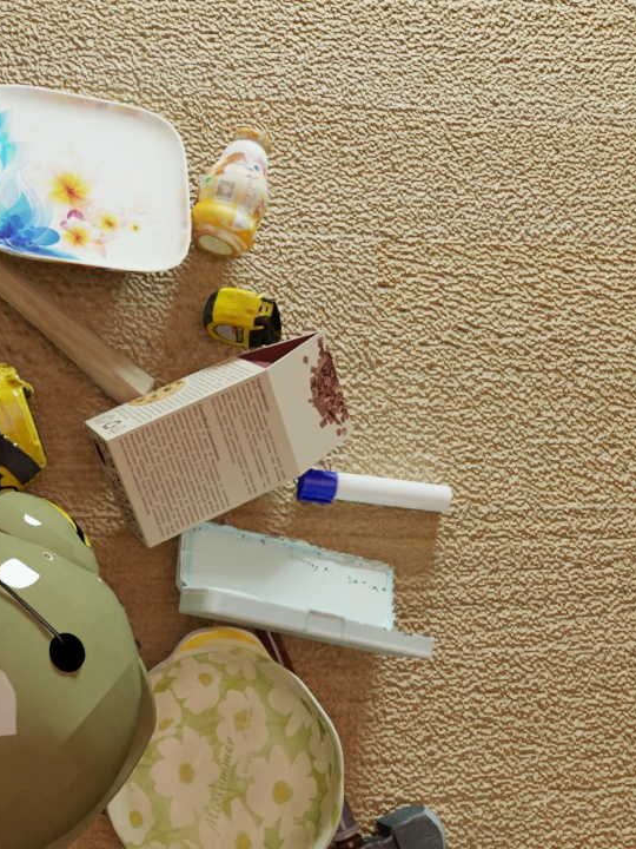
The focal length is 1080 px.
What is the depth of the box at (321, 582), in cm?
85.9
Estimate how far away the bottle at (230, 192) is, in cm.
93.7
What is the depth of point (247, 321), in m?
0.899
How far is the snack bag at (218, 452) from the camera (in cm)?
87.8
